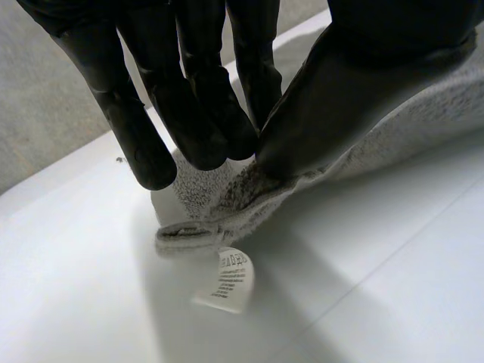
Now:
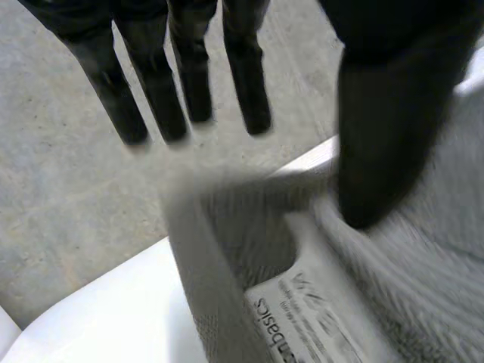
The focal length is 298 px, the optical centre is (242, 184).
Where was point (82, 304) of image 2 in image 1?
[40, 182]
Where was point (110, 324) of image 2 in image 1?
[69, 187]
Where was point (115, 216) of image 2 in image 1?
[59, 113]
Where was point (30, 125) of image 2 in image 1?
out of view
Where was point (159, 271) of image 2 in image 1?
[104, 154]
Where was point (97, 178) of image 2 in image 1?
[37, 76]
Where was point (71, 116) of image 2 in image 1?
out of view
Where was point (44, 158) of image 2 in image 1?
out of view
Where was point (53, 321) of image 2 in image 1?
[17, 195]
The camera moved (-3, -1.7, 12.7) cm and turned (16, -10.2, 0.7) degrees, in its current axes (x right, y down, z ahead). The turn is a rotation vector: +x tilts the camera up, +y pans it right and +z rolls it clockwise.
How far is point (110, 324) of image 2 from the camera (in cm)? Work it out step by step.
Same point in image 1: (69, 187)
Lens distortion: small
Corrected for the turn = (69, 187) rotated by (-16, 10.2, -0.7) degrees = (129, 271)
Disparity in y = 271 - 324 = -53 px
Pixels from centre = 271 - 184 = 87 px
Depth = (focal length * move down - pixels from centre * move ahead) / disparity = (298 * (-1.7) - 87 * 12.7) / (-53) = (-506.6 - 1104.9) / (-53) = -1611.5 / (-53) = 30.4 cm
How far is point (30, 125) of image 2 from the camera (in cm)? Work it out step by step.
Same point in image 1: out of view, so can't triangulate
Depth by eye: about 40.4 cm
